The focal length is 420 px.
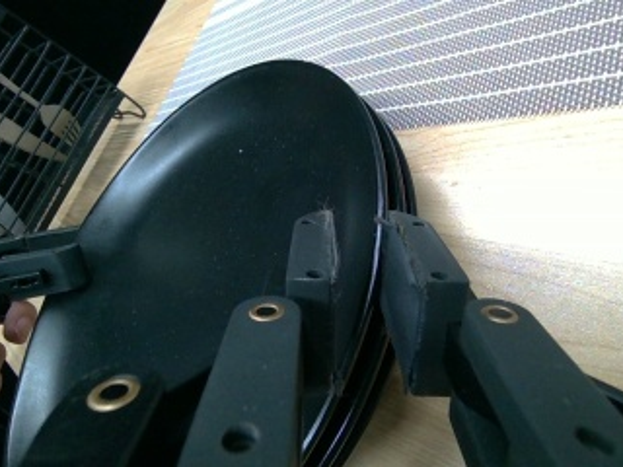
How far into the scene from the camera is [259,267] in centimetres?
18.8

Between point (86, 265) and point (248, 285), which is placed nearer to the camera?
point (248, 285)

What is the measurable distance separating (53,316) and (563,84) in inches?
10.32

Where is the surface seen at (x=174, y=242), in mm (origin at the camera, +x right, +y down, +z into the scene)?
(-75, 5, 235)

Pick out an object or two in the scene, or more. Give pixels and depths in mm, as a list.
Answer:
- plates [224, 176]: 225 mm

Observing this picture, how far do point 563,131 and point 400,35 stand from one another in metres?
0.110

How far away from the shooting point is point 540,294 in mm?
123

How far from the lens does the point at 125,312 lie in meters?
0.225

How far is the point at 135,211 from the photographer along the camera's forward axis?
25.5 centimetres

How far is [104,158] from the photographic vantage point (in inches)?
17.32

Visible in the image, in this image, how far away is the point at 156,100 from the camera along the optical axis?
41.7 cm

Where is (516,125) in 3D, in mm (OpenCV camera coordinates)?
(75, -39, 151)

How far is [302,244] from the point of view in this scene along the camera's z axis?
8.9 cm

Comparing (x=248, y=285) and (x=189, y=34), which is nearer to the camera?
(x=248, y=285)

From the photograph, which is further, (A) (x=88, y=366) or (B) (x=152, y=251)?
(B) (x=152, y=251)

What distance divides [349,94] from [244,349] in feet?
0.401

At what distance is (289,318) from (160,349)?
15.5 cm

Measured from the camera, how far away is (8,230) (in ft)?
1.266
